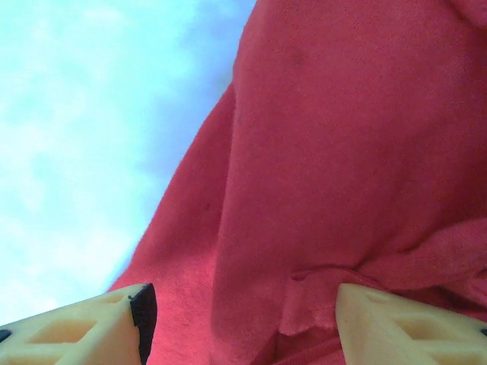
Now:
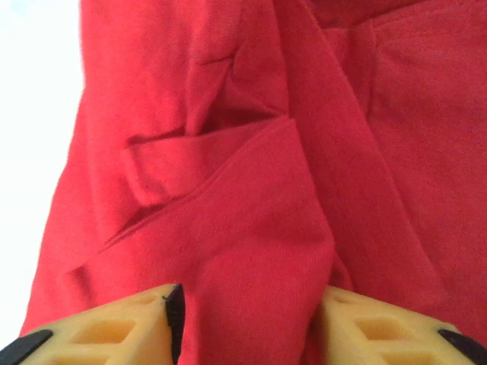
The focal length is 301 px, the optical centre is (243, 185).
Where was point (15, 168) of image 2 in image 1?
[25, 171]
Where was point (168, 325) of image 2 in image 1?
on the gripper
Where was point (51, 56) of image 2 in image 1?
[98, 45]
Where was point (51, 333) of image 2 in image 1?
on the gripper
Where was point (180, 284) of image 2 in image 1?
on the gripper
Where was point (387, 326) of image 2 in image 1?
on the gripper
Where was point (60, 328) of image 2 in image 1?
on the gripper
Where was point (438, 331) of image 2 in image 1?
on the gripper
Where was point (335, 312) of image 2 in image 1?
on the gripper
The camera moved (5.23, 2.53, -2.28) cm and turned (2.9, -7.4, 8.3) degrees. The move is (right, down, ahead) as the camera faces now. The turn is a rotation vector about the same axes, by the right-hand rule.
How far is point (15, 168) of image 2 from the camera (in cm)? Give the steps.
In image 1: (25, 171)
Lens distortion: small
With the camera's turn undone = (25, 171) rotated by (-2.9, 7.4, -8.3) degrees = (80, 213)
Shift in x = 80 - 15 = 65 px
Pixels from centre = 80 - 243 = -163 px
Depth = (focal length * move right - pixels from centre * move ahead) / shift = (301 * 5.23 - (-163) * (-2.28)) / 65 = (1574.23 - 371.64) / 65 = 1202.59 / 65 = 18.5 cm
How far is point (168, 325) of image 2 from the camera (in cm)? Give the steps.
In image 1: it moves with the camera, so can't triangulate
Estimated depth ~ 7.9 cm
